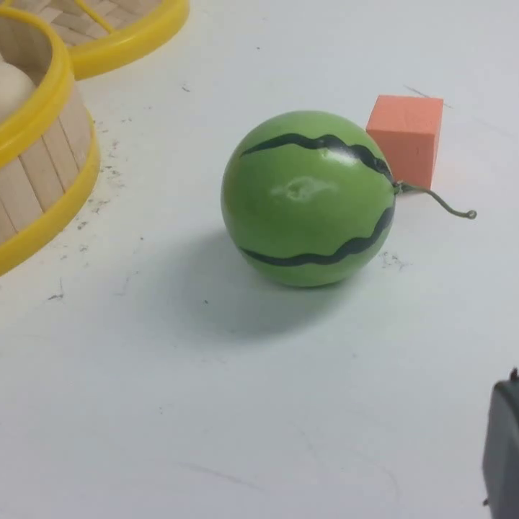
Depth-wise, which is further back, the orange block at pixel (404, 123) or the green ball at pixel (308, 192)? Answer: The orange block
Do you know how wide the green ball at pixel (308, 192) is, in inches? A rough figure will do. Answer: ~3 in
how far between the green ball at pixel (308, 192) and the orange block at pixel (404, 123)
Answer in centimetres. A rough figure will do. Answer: ~10 cm
